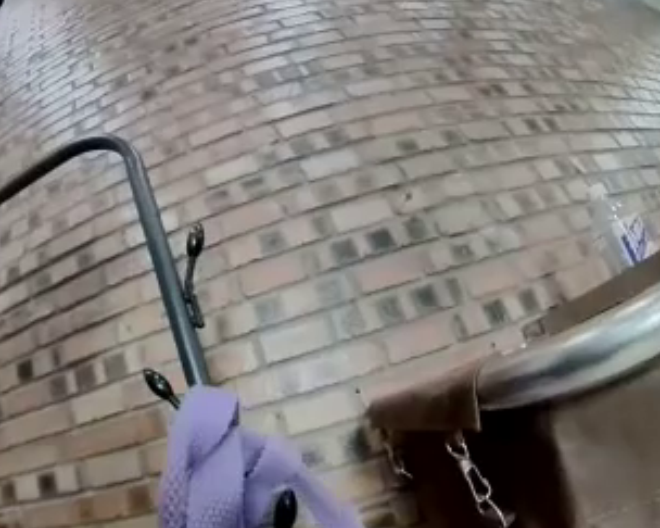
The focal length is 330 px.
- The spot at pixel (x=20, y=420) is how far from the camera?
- 39.5 cm.
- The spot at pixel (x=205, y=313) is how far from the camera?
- 53.6 cm.
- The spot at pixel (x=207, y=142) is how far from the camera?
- 71.1 cm.
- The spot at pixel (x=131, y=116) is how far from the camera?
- 75.1 cm.
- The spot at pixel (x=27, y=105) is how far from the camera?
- 80.5 cm.
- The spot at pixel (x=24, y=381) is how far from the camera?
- 43.2 cm.
